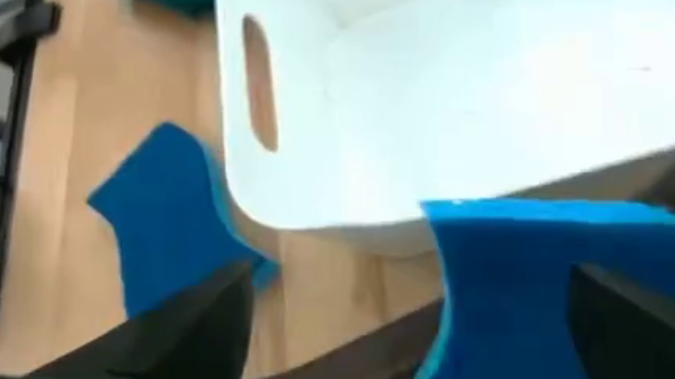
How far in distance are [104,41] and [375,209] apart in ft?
0.765

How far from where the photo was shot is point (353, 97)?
23.9 centimetres

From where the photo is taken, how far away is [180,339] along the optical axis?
0.232 ft

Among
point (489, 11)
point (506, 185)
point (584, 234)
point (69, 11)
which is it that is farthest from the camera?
point (69, 11)

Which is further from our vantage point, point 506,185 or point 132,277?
point 132,277

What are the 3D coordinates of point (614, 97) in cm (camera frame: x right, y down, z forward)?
(10.6, -3.5, 18.9)

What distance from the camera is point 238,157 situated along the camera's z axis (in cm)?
15.4

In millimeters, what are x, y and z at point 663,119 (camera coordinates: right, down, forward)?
(119, -25, 178)

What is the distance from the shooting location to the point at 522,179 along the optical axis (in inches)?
7.62

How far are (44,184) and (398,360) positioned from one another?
0.809 ft

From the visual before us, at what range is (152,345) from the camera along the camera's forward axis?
68 mm

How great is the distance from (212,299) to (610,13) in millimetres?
197

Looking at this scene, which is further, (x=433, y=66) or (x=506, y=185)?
(x=433, y=66)

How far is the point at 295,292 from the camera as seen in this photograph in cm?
22.2

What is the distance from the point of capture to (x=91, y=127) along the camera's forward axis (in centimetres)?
31.6

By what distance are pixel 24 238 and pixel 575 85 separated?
0.309 metres

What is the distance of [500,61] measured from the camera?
0.214 m

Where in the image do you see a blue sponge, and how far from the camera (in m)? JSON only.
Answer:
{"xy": [550, 285], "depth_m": 0.113}
